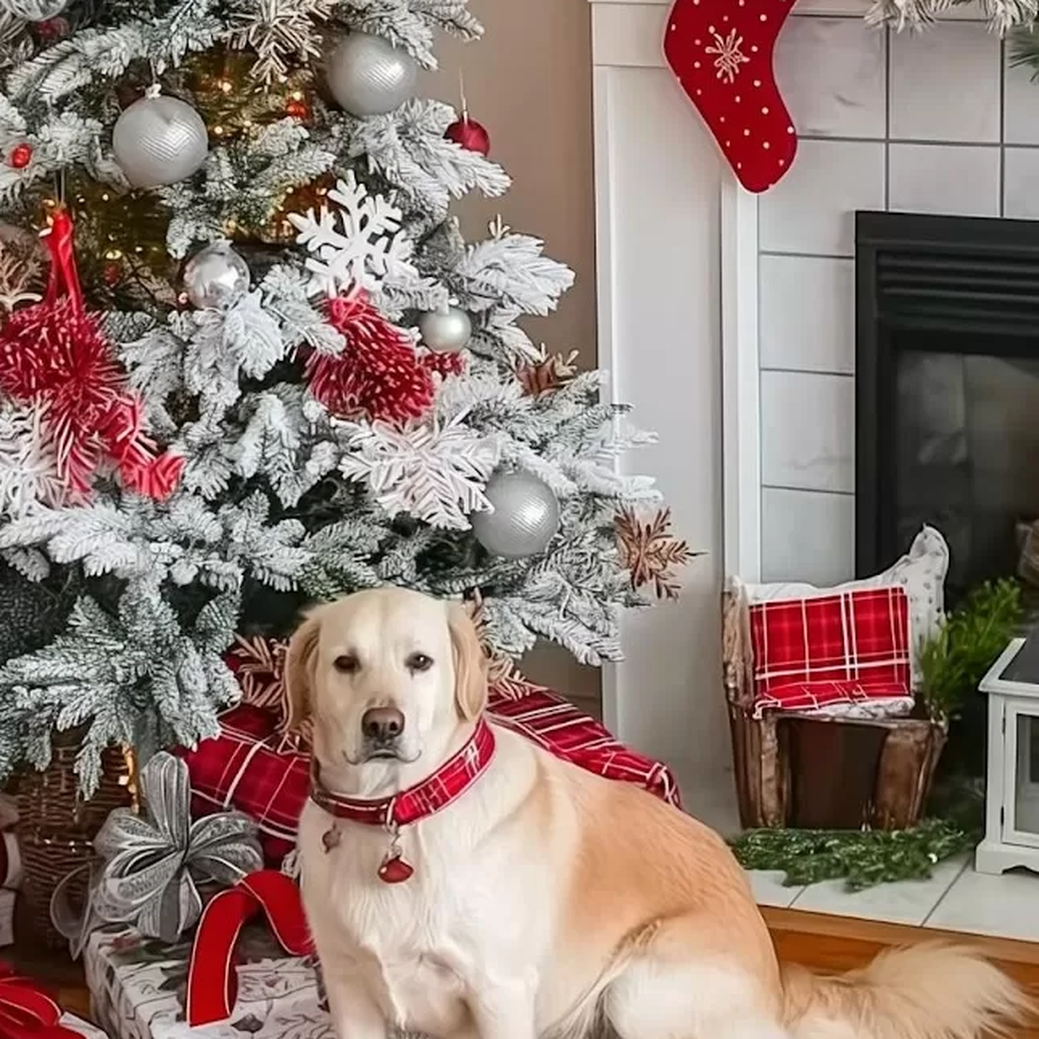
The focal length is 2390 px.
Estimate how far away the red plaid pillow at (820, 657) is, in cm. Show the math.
Edge pixels: (749, 646), (911, 646)
Physical span ≈ 22.2 cm
Span in the image = 911 - 749 = 162 px
Distance = focal length × physical span / span in the image = 2390 × 22.2 / 162 = 327.5 cm
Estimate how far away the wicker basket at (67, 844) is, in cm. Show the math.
Edge pixels: (115, 745), (27, 949)
Physical span ≈ 27.2 cm
Span in the image = √((115 - 27)² + (949 - 745)²) = 222 px
Distance = focal length × physical span / span in the image = 2390 × 27.2 / 222 = 292.8 cm
